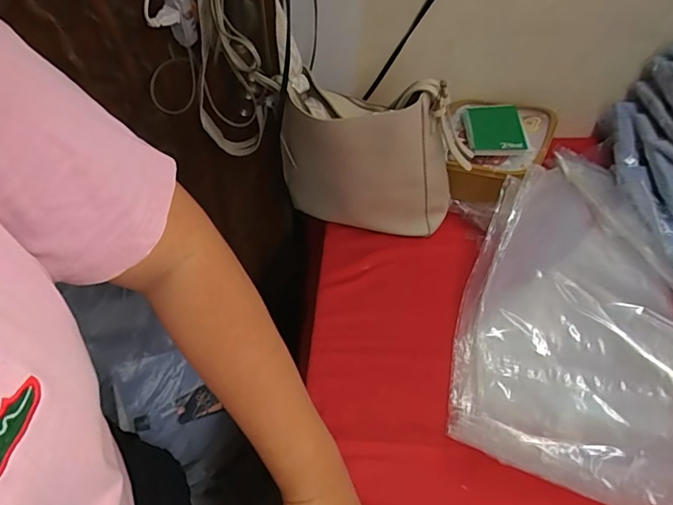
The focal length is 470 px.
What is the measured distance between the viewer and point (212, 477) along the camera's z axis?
876 millimetres

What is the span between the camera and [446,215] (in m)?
0.709

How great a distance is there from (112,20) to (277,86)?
0.916 ft

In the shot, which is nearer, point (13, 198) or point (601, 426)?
point (13, 198)

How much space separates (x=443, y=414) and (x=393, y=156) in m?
0.297

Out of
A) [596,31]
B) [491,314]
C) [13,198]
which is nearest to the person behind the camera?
[13,198]

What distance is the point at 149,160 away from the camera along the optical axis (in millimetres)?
303

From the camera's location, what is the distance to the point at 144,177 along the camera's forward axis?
0.292 meters

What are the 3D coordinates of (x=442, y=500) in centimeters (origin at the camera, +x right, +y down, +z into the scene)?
(10.1, 23.9, 46.1)

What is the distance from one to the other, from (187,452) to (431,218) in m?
0.593

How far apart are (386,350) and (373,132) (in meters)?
0.258

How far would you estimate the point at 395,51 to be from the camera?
3.044 ft

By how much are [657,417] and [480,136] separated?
18.86 inches

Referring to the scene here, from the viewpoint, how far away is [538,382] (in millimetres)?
541

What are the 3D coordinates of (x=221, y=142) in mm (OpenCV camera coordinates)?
(-183, -174, 733)

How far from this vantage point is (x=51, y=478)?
21.3cm

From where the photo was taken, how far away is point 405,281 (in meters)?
0.648

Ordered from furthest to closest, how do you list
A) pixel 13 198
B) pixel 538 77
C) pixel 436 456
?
pixel 538 77
pixel 436 456
pixel 13 198

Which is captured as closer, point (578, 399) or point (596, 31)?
point (578, 399)

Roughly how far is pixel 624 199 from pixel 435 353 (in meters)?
0.362

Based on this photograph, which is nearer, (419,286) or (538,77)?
(419,286)

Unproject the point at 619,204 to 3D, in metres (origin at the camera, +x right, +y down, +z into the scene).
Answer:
(0.397, -0.067, 0.692)

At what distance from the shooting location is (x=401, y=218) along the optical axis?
686 mm
